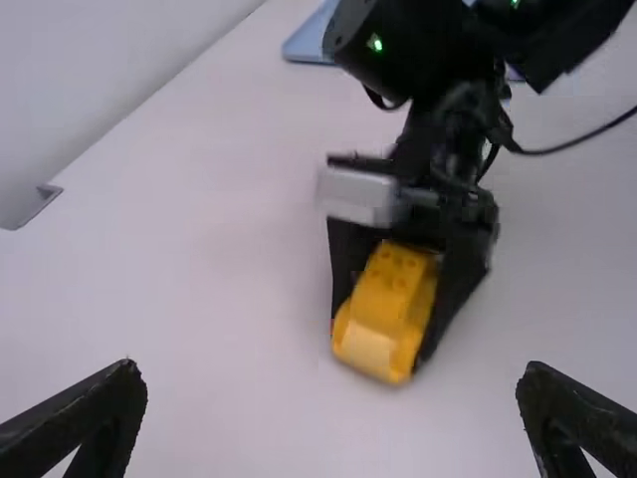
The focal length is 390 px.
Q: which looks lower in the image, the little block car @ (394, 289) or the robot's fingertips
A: the robot's fingertips
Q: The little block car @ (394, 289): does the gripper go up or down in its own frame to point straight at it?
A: down
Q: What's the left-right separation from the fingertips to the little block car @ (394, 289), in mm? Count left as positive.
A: -41
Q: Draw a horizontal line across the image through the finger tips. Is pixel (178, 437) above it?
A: no
